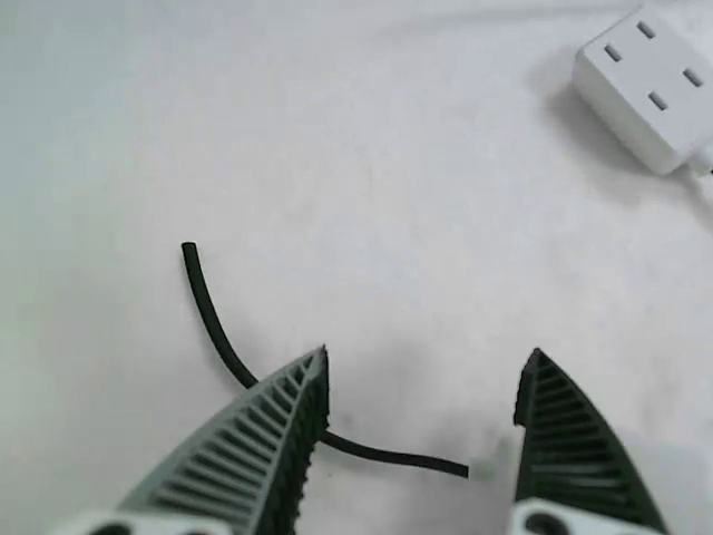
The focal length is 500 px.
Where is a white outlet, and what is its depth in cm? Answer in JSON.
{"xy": [652, 84], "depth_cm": 16.2}
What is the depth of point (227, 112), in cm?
20.9
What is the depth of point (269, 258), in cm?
18.5
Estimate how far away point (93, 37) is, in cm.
23.4
